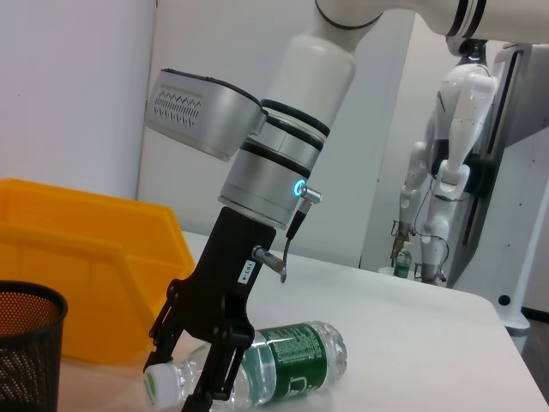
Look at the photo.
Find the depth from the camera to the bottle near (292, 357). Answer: 43.8 centimeters
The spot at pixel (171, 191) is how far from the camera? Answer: 89.8 centimeters
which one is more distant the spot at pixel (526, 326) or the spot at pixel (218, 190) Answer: The spot at pixel (526, 326)
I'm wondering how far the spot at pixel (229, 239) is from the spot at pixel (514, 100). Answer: 180.6 centimeters
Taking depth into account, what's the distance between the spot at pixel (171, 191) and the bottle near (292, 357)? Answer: 51.9 centimeters
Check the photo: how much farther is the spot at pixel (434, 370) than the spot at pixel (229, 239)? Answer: 20.1 centimeters
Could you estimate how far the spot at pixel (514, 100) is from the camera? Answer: 187.1 centimeters
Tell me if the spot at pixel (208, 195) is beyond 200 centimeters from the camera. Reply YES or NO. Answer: NO
